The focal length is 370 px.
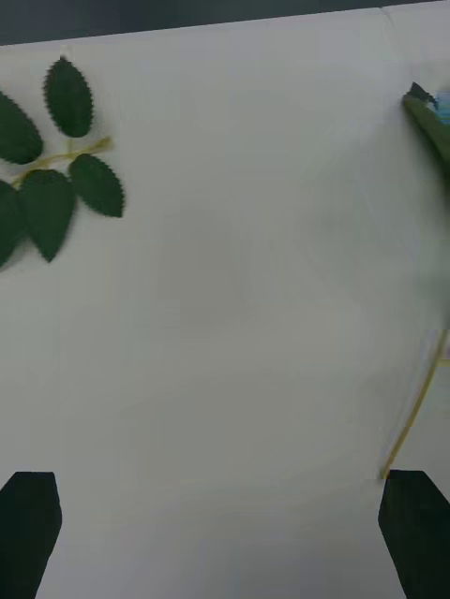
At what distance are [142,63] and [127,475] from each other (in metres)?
0.282

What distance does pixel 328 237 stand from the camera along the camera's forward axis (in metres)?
0.267

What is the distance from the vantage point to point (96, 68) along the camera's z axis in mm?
258

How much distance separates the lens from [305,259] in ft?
0.856

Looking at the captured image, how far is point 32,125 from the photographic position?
0.736ft

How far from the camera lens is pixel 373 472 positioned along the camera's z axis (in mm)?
243

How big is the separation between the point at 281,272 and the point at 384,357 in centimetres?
9.5

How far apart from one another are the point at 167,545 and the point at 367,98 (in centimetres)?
35.2

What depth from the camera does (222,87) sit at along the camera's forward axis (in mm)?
273

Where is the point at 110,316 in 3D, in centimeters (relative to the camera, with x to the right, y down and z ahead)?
(-7.1, 1.1, 23.2)

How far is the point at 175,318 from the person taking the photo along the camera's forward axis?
9.39 inches

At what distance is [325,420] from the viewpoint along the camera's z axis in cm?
24.4

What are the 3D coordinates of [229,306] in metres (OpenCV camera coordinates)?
(0.004, 0.005, 0.246)

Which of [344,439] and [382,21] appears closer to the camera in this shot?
[344,439]

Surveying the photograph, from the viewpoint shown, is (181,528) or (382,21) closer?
(181,528)

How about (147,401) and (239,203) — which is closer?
(147,401)

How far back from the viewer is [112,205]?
24.2 cm

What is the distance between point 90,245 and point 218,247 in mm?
84

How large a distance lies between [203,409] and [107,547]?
0.094 metres

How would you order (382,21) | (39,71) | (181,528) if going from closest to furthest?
(181,528) → (39,71) → (382,21)

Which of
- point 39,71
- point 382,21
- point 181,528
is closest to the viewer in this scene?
point 181,528

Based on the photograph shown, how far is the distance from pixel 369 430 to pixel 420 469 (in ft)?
0.147

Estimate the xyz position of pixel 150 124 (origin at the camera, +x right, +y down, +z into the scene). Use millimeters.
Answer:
(-51, -124, 258)
